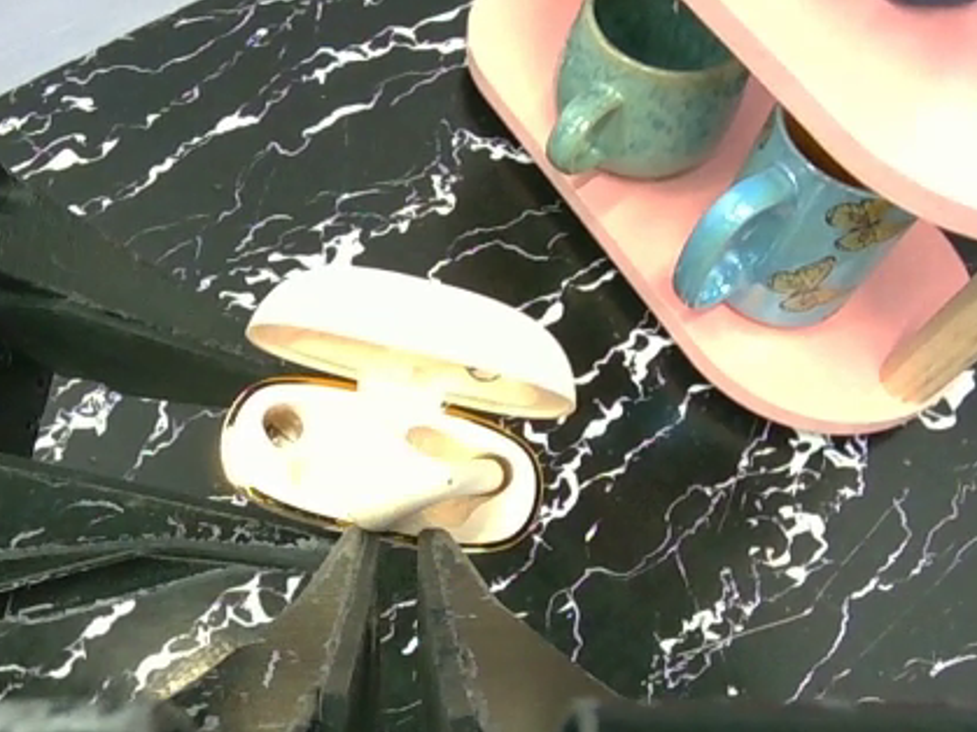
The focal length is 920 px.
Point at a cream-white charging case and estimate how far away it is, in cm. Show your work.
Position in the image: (385, 444)
Edge pixels: (369, 529), (432, 283)
Size in pixels = √((432 - 369)² + (529 - 283)²) = 254 px
Physical size ≈ 4.0 cm
Distance = focal length · physical size / size in pixels = 920 · 4.0 / 254 = 14.5 cm
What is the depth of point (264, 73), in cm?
61.0
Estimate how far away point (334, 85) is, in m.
0.607
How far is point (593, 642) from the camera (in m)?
0.452
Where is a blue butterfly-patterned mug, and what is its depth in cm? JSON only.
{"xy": [779, 250], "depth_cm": 44.6}
